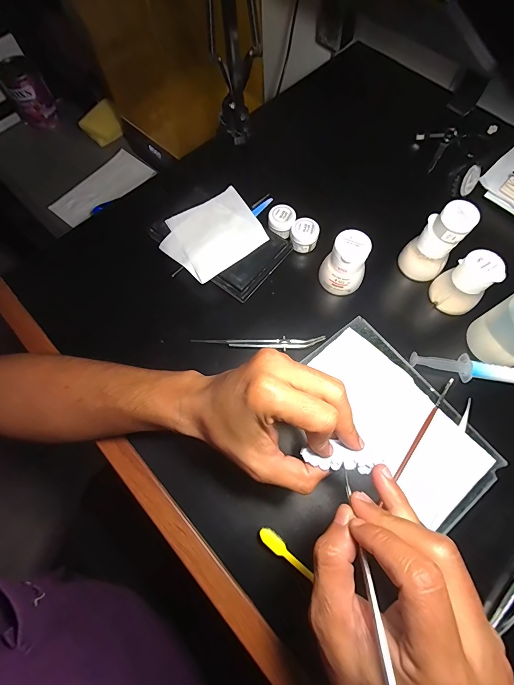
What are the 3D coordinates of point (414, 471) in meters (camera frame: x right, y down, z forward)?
(0.148, 0.121, 0.303)

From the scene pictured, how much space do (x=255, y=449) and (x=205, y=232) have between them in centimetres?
26.9

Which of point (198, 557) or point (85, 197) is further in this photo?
point (85, 197)

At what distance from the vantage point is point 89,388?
26.9cm

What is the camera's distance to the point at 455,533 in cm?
28.5

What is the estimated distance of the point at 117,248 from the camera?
46.9 centimetres

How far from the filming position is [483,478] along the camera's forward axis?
0.980ft

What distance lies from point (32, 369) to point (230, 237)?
0.243 metres

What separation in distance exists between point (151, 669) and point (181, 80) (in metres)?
0.802

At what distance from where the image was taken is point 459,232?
31.3 centimetres

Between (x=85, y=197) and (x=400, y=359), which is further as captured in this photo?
(x=85, y=197)

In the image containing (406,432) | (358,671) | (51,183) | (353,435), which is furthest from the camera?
(51,183)

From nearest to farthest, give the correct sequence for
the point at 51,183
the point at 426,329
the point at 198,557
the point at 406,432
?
the point at 198,557 < the point at 406,432 < the point at 426,329 < the point at 51,183

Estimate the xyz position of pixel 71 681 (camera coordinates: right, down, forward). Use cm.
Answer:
(-13.2, 24.2, 23.1)

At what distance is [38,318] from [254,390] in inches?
16.53

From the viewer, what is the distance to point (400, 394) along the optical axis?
0.334 meters

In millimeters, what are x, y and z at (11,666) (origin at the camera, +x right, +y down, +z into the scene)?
(-159, 211, 209)

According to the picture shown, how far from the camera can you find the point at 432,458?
12.07 inches

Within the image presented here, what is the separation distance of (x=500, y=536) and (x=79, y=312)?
0.585 metres

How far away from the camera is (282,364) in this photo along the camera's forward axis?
0.707ft

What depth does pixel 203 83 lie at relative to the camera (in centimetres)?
57.8

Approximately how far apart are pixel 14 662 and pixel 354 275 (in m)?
0.414

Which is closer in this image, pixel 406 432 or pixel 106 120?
pixel 406 432
